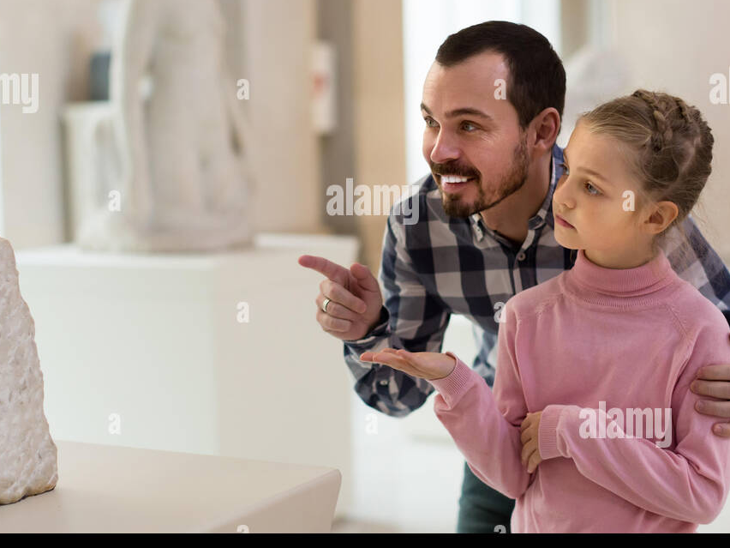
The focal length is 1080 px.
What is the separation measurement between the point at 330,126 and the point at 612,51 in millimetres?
2012

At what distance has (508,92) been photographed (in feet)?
5.74

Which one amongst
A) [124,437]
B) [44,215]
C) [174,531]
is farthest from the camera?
[44,215]

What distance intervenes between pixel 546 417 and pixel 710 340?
263 mm

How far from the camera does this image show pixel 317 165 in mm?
7335

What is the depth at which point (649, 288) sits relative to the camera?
1.55m

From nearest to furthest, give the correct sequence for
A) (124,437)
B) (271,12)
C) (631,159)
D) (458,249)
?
(631,159) → (458,249) → (124,437) → (271,12)

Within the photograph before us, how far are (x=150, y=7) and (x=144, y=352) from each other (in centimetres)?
136

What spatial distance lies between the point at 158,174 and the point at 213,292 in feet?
2.56

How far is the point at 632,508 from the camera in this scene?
1.56 metres

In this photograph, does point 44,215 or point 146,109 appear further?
point 44,215

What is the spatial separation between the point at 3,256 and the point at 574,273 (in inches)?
31.8

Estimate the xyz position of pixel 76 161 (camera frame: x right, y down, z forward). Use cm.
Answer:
(-142, -55, 530)

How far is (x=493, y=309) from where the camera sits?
7.25 feet

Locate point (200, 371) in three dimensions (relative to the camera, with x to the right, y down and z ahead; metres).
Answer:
(-0.57, 0.34, 3.76)

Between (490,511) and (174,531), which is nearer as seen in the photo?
(174,531)

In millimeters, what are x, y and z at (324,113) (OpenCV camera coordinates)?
(-278, -1096, 7332)

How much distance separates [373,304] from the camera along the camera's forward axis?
1.87 m

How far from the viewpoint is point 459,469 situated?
4.94 metres

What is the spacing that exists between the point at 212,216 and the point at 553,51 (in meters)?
2.69

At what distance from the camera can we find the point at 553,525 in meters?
1.56

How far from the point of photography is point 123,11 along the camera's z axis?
4.21 m

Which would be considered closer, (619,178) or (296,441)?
(619,178)
